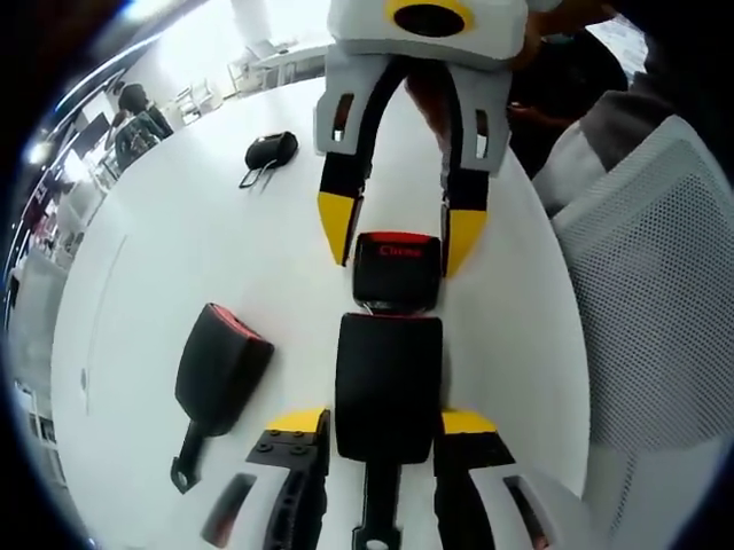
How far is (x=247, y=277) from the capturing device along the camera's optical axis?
16.4 centimetres

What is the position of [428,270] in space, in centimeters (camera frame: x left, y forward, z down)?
(-2.7, 13.0, -1.2)

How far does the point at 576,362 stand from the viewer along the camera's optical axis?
122mm

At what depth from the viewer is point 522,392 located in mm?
120

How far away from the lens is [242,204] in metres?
0.199

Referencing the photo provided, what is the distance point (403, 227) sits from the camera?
172 millimetres

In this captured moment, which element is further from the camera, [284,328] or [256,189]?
[256,189]

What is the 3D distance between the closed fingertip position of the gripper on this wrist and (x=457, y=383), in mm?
43

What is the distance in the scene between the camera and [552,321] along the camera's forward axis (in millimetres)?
135

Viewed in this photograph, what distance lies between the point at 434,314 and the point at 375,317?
0.153 ft

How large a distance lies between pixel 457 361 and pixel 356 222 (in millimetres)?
101

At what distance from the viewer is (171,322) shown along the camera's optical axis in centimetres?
15.3

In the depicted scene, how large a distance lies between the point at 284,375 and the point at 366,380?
61 mm

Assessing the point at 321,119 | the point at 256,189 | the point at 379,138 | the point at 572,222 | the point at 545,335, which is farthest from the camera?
the point at 379,138

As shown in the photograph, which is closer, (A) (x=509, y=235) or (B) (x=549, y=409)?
(B) (x=549, y=409)

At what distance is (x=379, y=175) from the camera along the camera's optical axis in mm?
197

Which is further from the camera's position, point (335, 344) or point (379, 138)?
point (379, 138)

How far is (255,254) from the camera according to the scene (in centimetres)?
17.1

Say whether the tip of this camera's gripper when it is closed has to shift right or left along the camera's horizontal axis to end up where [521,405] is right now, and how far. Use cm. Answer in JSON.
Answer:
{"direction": "right", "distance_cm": 8.2}

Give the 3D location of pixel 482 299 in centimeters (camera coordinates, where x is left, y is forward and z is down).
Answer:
(-6.6, 14.6, 0.4)

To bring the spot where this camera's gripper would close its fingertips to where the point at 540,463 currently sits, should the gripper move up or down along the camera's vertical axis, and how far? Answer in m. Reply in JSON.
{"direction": "down", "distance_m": 0.049}

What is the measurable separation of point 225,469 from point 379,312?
15.4 centimetres

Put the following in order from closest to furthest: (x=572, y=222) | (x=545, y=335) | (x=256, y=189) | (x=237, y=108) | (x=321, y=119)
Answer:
(x=321, y=119) → (x=545, y=335) → (x=572, y=222) → (x=256, y=189) → (x=237, y=108)

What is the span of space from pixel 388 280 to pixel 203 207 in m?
0.231

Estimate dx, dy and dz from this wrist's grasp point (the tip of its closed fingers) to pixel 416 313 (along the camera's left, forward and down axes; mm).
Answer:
(-18, 22, -47)

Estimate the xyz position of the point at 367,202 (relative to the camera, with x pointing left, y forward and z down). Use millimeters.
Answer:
(9, 184, -72)

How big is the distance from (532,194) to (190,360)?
30.2 cm
